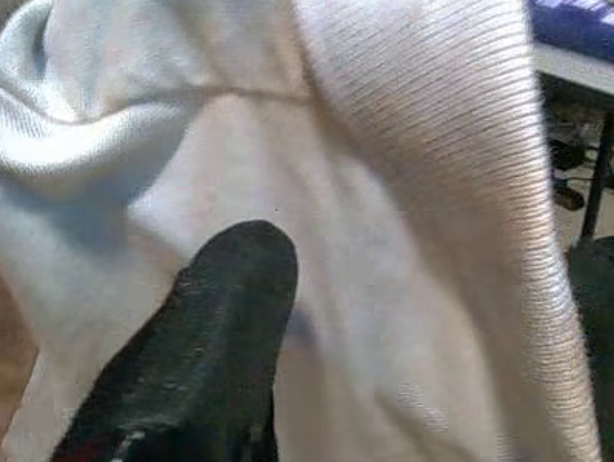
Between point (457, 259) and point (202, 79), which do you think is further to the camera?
point (202, 79)

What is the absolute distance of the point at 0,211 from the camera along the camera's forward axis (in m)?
0.148

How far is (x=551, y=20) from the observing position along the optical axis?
7.7cm

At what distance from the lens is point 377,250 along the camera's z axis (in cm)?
10.3

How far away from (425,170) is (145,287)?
87 millimetres

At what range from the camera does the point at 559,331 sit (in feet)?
0.246

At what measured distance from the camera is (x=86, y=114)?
13.5cm

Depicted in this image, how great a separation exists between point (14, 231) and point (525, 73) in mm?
121

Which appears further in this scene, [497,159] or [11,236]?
[11,236]

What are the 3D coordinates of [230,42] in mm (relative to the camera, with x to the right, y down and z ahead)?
(-13, -31, 107)

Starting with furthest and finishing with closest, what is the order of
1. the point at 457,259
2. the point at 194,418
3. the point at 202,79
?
the point at 202,79, the point at 457,259, the point at 194,418

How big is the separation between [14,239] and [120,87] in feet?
0.156

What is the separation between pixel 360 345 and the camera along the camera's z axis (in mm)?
115

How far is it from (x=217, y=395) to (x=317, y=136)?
5.2cm

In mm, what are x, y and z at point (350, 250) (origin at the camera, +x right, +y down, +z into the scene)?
(7, 3, 108)

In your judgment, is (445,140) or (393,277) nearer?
(445,140)

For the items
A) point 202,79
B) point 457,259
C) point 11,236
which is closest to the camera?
point 457,259

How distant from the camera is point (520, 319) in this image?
79 mm

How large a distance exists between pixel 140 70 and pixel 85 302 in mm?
63

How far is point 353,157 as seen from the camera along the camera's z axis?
0.321 ft

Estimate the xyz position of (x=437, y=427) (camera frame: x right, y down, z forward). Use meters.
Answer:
(0.023, 0.034, 0.109)

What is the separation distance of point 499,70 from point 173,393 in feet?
0.165

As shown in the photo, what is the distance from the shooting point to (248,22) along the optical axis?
3.97 inches
